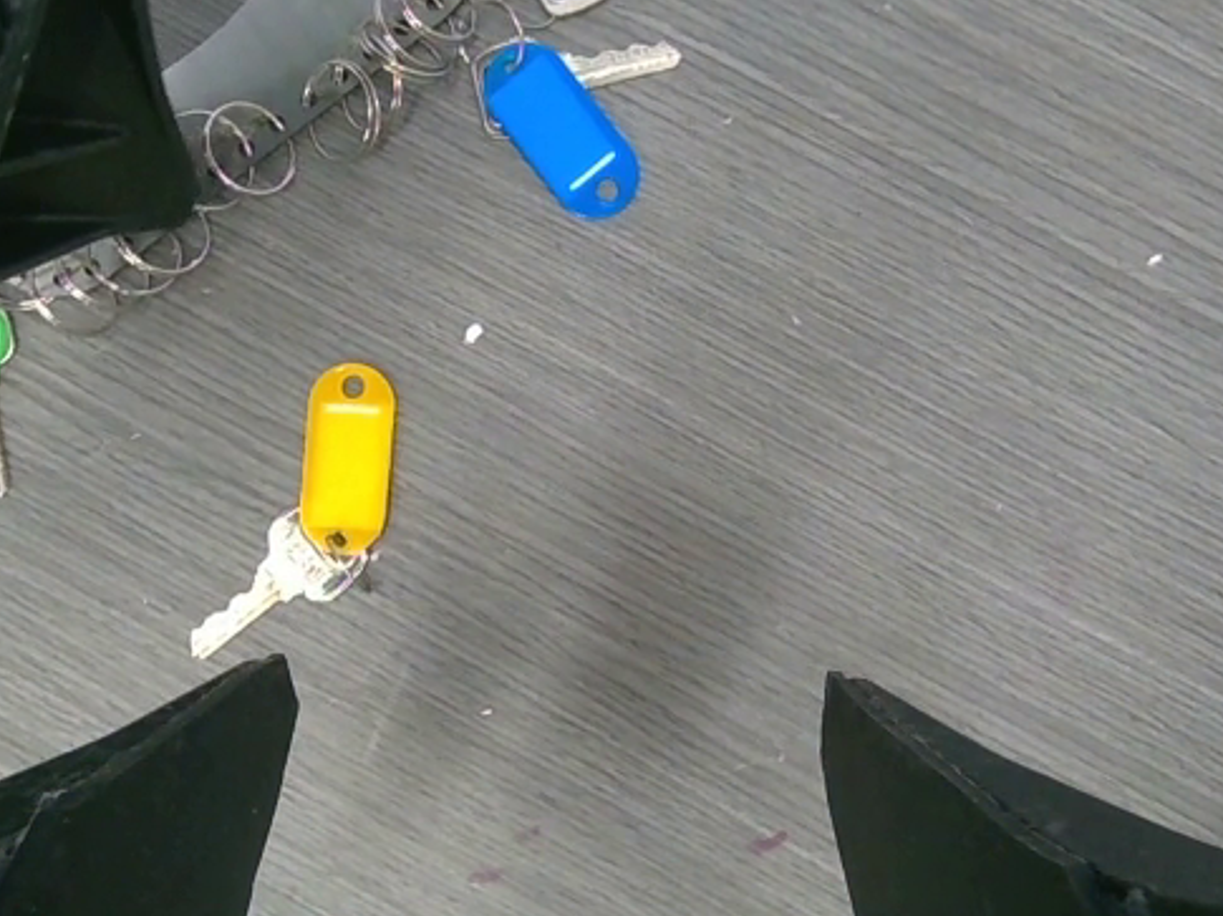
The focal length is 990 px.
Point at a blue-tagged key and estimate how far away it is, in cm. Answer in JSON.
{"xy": [540, 102], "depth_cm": 24.5}
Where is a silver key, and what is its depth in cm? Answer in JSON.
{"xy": [601, 69], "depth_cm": 24.7}
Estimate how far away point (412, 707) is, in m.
0.255
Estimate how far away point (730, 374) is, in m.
0.250
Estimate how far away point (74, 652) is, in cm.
25.7
